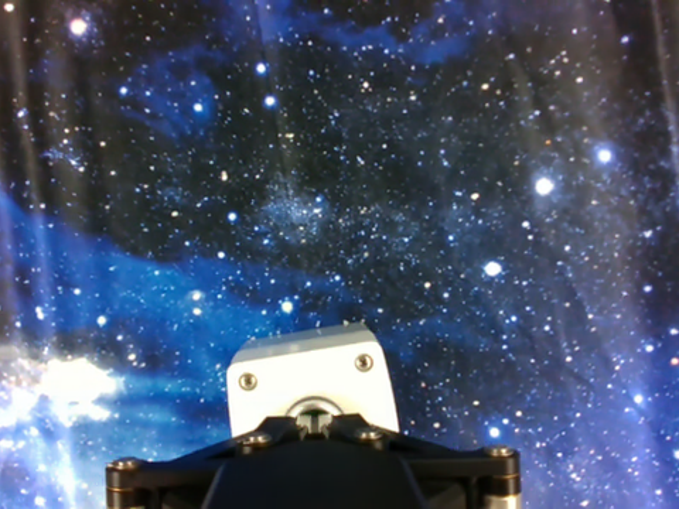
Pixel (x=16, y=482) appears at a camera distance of 14 inches.
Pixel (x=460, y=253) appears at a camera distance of 14 inches.
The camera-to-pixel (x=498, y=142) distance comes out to 14 inches.
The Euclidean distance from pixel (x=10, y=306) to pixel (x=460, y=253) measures 10 inches.
